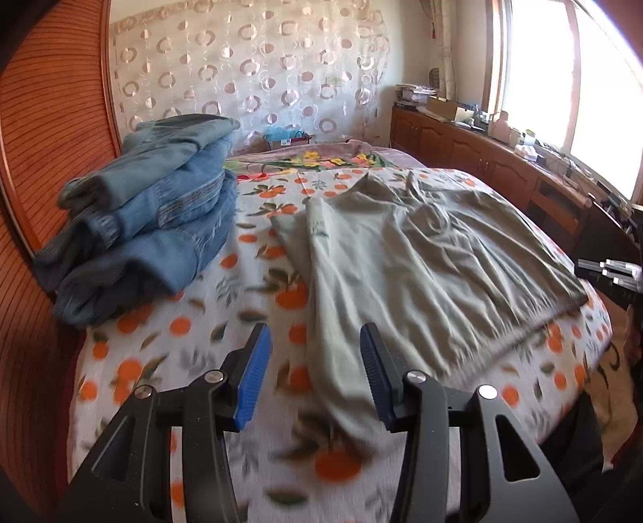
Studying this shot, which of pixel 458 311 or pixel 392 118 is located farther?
pixel 392 118

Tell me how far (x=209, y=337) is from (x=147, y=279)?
79 mm

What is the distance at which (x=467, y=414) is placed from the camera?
61mm

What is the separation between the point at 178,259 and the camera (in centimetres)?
18.3

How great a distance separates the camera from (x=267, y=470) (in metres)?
0.114

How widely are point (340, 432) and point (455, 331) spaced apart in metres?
0.121

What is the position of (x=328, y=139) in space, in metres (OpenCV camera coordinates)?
(0.116, -1.151, 1.988)

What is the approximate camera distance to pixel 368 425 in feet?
0.441

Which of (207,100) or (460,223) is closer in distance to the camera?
(460,223)

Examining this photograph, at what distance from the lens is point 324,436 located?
13.2cm

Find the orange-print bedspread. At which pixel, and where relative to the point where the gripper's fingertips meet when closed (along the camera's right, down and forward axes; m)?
(168, 330), offset (-0.129, 0.018, 0.056)

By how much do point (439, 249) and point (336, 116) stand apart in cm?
208.2

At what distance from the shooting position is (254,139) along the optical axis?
182.5 cm

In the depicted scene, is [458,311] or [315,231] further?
[315,231]

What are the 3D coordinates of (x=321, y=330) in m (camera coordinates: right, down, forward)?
(0.004, 0.045, 0.178)

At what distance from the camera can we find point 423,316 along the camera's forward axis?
18.9 cm

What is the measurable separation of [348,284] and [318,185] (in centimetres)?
22.7

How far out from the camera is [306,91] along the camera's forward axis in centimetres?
166.6
